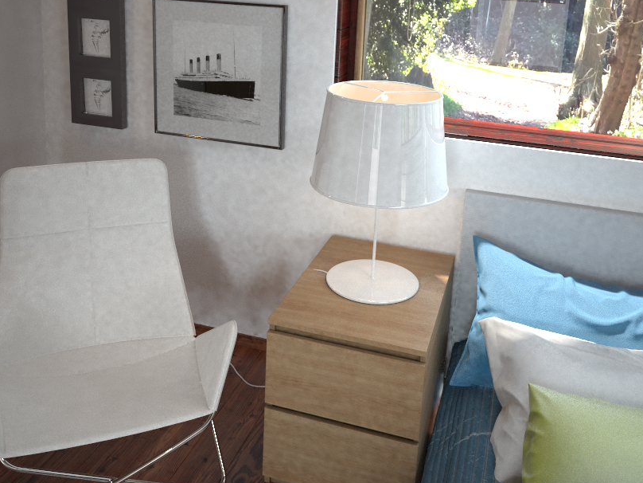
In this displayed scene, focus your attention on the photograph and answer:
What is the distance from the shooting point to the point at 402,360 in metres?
1.87

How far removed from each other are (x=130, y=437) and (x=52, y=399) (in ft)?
1.32

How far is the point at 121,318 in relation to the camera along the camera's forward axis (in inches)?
88.7

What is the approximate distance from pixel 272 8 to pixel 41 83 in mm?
1029

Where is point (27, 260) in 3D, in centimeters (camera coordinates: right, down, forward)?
(-89, 5, 215)

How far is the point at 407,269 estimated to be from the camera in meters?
2.24

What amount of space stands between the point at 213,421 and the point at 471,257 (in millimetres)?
943

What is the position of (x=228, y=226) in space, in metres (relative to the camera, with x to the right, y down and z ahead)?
(-0.35, -0.06, 2.63)

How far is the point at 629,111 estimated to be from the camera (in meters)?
2.19

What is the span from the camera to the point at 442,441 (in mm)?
1992

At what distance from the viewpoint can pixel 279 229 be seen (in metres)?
2.57

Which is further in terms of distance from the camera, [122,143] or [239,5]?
[122,143]

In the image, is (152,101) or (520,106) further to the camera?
(152,101)

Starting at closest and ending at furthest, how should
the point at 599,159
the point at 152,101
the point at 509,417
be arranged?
the point at 509,417 < the point at 599,159 < the point at 152,101

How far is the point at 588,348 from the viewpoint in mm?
1889

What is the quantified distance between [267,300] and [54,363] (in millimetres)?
812

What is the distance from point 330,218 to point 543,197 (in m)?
0.72

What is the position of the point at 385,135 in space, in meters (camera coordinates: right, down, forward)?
(0.17, -0.27, 1.81)

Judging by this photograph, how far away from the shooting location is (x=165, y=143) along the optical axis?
8.46 ft

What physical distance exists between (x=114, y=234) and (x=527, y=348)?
4.20ft

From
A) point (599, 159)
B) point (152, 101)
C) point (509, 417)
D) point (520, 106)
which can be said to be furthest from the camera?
point (152, 101)

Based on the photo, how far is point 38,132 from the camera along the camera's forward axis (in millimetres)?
2684
